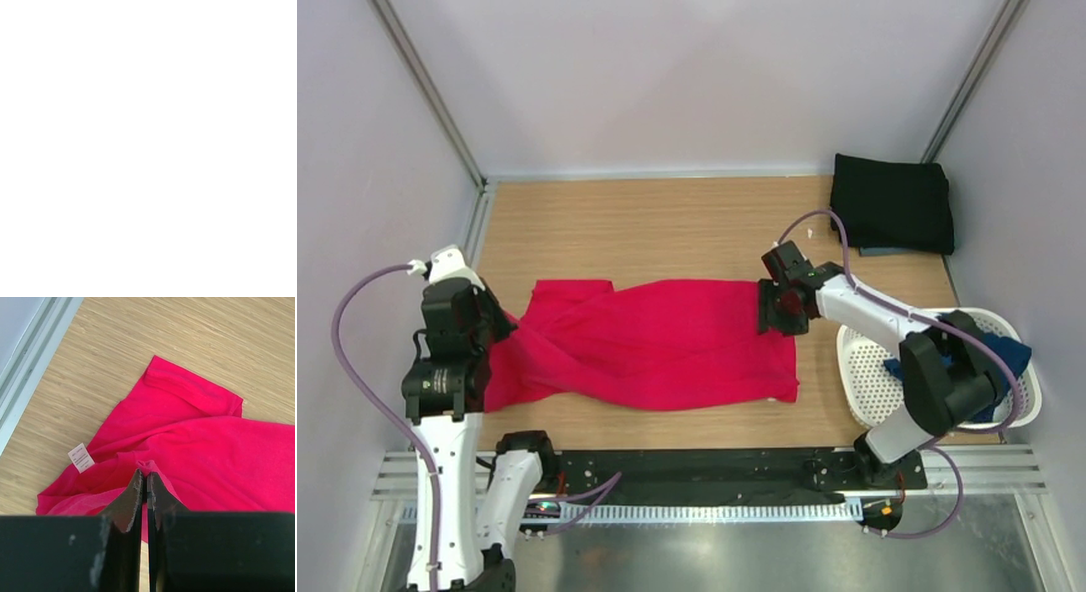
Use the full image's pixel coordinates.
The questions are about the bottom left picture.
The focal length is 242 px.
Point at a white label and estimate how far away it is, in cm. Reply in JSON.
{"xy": [81, 457], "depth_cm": 35.1}
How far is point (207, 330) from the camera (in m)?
0.44
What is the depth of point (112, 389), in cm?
39.9
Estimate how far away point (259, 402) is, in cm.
43.8
